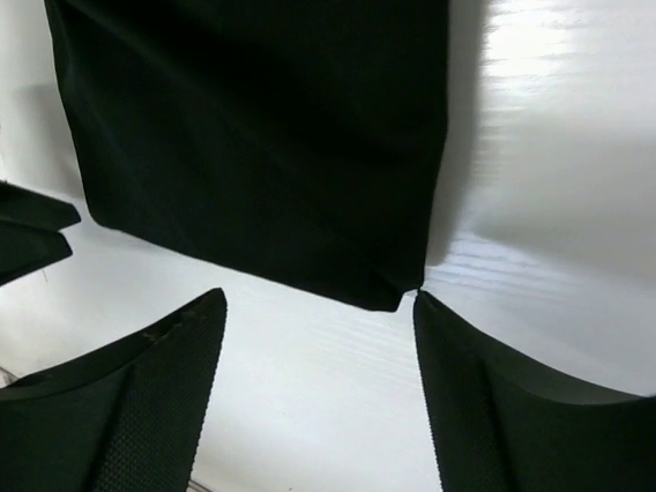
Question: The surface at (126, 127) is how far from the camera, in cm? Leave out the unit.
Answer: 22.1

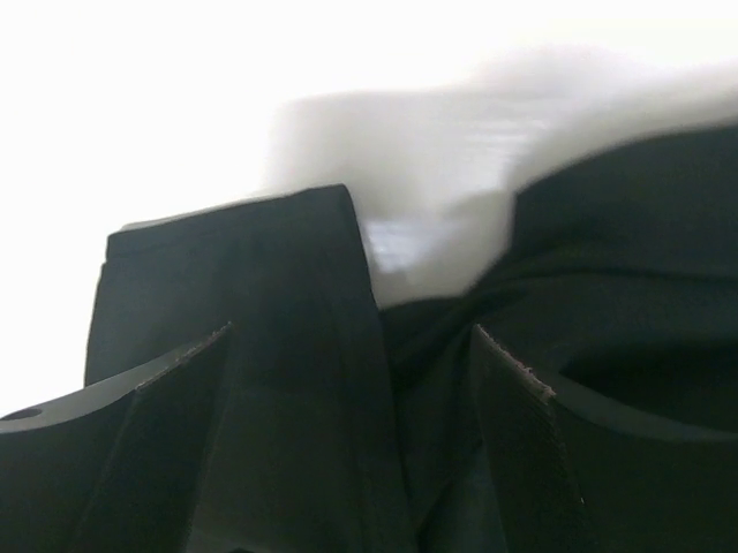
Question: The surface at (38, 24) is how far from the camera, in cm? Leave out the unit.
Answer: 13.0

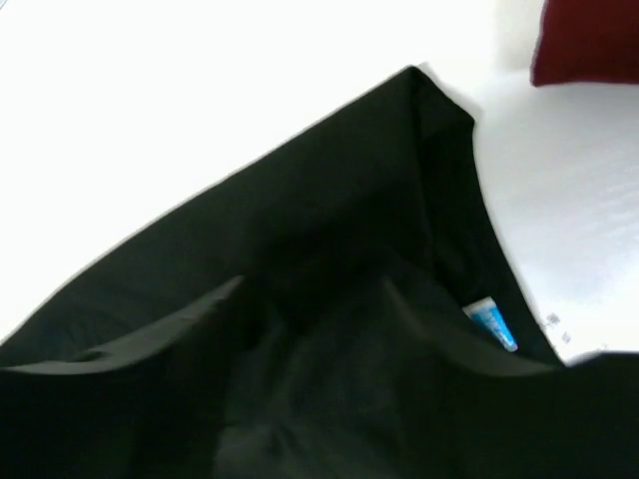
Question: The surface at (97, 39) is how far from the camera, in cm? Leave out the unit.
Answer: 22.7

